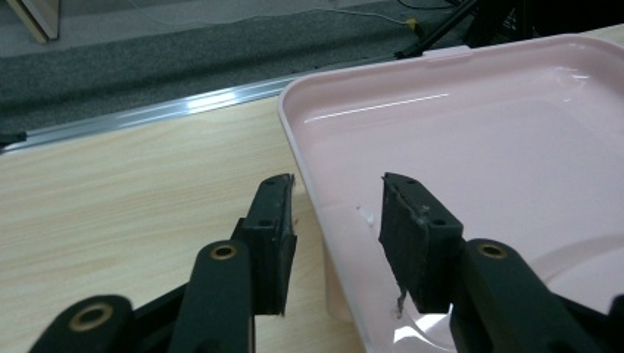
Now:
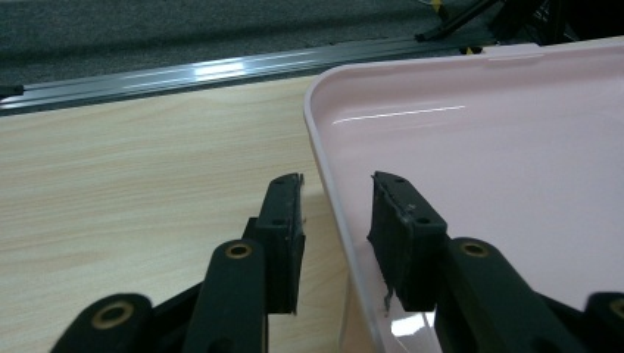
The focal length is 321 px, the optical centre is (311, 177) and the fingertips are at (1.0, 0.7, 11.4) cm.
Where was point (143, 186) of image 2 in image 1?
[150, 198]
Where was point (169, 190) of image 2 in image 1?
[174, 200]
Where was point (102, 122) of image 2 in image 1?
[111, 147]
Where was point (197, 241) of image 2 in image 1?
[200, 242]
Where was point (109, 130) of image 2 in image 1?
[118, 153]
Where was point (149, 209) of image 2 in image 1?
[157, 217]
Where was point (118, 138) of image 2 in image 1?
[126, 160]
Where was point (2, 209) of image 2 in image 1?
[30, 227]
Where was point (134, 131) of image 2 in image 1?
[140, 152]
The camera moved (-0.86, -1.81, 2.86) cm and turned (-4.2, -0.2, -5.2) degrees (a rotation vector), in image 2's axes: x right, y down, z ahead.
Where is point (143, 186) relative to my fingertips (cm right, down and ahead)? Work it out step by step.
Match in image 1: (150, 198)
Lens distortion: small
Without the rotation = (150, 198) rotated by (4.2, 0.2, 5.2) degrees = (151, 160)
Shift in y = 160 - 186 = -26 px
Pixels from centre = 160 - 177 = -17 px
Depth = (focal length * move down - pixels from centre * move ahead) / shift = (321 * (-1.81) - (-17) * 2.86) / (-26) = (-581.01 - (-48.62)) / (-26) = -532.39 / (-26) = 20.5 cm
Right of the camera ~ -10.9 cm
Down from the camera ~ 0.6 cm
From the fingertips = (right, down, depth) - fingertips = (-10.9, 0.6, 20.5) - (1.0, 0.7, 11.4) = (-11.9, -0.1, 9.1) cm
Between the fingers? no
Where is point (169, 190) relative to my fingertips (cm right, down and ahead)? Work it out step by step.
Match in image 1: (174, 200)
Lens distortion: small
Without the rotation = (174, 200) rotated by (4.2, 0.2, 5.2) degrees = (175, 164)
Shift in y = 164 - 190 = -26 px
Pixels from centre = 164 - 177 = -13 px
Depth = (focal length * move down - pixels from centre * move ahead) / shift = (321 * (-1.81) - (-13) * 2.86) / (-26) = (-581.01 - (-37.18)) / (-26) = -543.83 / (-26) = 20.9 cm
Right of the camera = (x - centre x) * depth / focal length = (169 - 311) * 20.9 / 321 = -9.2 cm
Down from the camera = (y - centre y) * depth / focal length = (190 - 177) * 20.9 / 321 = 0.8 cm
From the fingertips = (right, down, depth) - fingertips = (-9.2, 0.8, 20.9) - (1.0, 0.7, 11.4) = (-10.2, 0.1, 9.5) cm
Between the fingers? no
